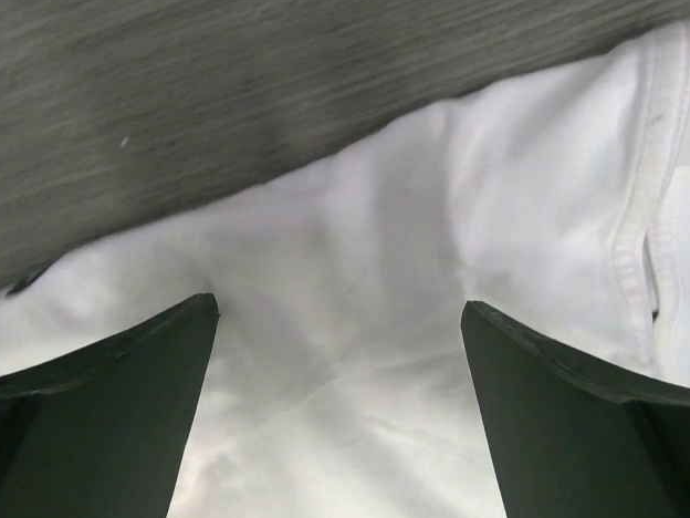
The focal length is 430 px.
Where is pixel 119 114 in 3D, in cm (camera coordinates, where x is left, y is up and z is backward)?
(7.6, 4.9, -14.4)

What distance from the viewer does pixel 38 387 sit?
0.233 feet

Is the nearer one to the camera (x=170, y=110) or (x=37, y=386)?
(x=37, y=386)

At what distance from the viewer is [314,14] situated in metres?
0.137

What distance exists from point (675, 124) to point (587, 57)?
0.040 m

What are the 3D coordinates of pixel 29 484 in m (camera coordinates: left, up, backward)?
(0.048, -0.034, -0.066)

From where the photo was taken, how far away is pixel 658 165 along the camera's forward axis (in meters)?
0.151

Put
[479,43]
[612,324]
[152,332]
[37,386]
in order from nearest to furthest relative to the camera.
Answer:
[37,386]
[152,332]
[479,43]
[612,324]

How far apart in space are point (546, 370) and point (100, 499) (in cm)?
9.2

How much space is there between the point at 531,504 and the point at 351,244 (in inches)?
3.73

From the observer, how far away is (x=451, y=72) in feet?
0.466

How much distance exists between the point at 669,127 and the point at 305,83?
0.412 ft

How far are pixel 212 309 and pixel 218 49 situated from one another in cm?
8.7

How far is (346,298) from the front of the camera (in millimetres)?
163

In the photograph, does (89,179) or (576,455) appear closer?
(576,455)

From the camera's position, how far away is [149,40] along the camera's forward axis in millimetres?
138

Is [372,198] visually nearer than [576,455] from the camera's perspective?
No

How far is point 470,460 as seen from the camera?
0.185 m

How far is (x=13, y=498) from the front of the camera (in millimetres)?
64

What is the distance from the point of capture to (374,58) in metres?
0.140

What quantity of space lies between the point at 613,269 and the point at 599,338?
0.093 ft

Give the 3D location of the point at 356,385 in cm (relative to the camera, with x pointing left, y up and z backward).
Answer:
(-0.5, -5.1, -17.4)

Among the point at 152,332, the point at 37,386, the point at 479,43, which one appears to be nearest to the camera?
the point at 37,386
